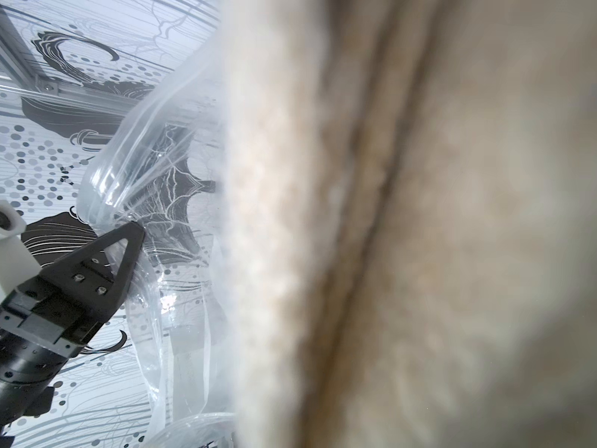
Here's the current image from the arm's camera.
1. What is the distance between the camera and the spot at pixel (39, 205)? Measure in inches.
I'd say 24.7 in.
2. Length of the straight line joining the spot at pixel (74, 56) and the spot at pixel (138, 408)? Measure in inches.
Roughly 32.3 in in a straight line.
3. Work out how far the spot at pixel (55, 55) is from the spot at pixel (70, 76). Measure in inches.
approx 2.9 in
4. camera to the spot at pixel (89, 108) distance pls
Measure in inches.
Roughly 26.2 in from the viewpoint.
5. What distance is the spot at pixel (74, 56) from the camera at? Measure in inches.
It's about 20.5 in away.
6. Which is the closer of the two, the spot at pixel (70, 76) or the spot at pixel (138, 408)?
Going with the spot at pixel (70, 76).
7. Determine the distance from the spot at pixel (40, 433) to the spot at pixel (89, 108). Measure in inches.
Approximately 29.3 in.
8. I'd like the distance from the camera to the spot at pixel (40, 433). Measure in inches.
The camera is 25.1 in from the spot at pixel (40, 433).
